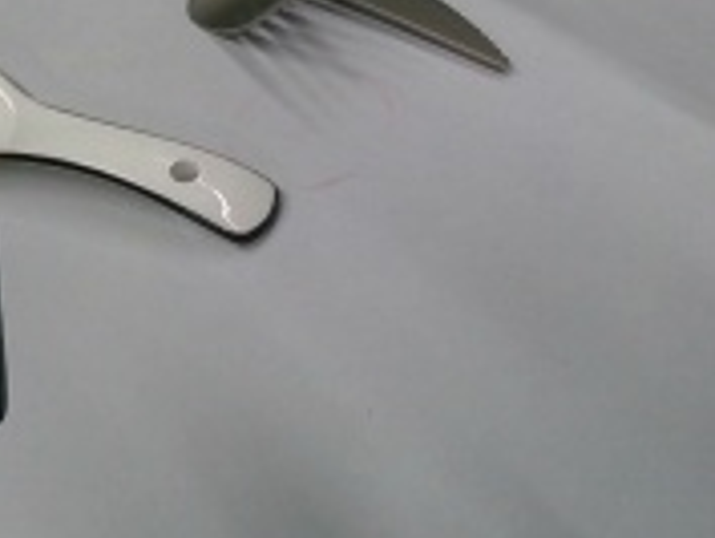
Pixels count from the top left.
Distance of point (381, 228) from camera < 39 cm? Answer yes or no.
Yes.

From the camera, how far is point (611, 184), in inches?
Approximately 7.0 in.

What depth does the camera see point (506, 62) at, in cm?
I'd estimate 20.3 cm.

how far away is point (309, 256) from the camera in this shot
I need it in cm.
Its depth is about 18.0 cm.

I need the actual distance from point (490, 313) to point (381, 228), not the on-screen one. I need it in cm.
The distance is about 3.0 cm.

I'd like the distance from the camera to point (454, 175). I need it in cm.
About 18.7 cm from the camera.

